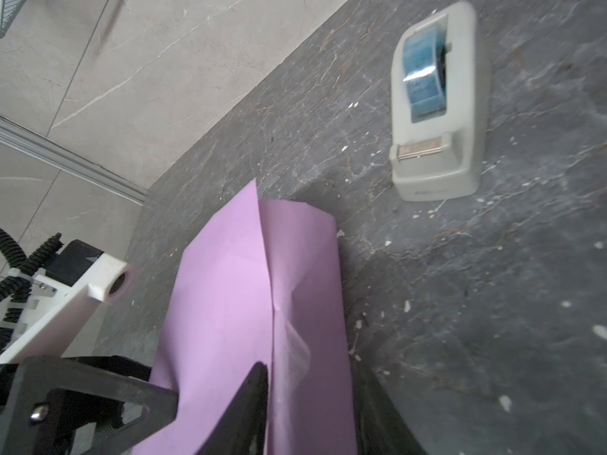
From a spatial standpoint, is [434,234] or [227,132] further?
[227,132]

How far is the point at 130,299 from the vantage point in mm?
497

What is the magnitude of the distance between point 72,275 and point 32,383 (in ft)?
0.271

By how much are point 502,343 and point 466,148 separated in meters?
0.102

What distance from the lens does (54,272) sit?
0.639 ft

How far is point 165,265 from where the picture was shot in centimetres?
44.8

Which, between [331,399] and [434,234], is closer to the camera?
[331,399]

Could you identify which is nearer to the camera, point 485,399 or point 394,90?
point 485,399

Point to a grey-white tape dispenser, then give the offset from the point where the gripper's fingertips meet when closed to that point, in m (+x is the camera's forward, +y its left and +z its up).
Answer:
[439, 106], offset (0.068, -0.086, 0.124)

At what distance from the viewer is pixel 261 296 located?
5.52 inches

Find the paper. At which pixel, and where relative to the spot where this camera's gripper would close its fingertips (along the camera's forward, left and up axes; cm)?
(230, 295), offset (6.1, 4.6, 1.2)

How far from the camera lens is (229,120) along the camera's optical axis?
0.504 m

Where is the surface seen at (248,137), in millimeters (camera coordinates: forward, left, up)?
(421, 90, 138)

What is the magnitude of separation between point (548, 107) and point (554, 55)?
1.50 inches

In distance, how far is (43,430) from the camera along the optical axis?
0.133 metres

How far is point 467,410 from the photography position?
12.7 centimetres

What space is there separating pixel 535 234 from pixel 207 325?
0.196m

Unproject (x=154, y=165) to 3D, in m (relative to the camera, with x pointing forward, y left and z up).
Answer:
(0.697, 0.398, 0.156)

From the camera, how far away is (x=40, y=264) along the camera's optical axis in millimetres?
195
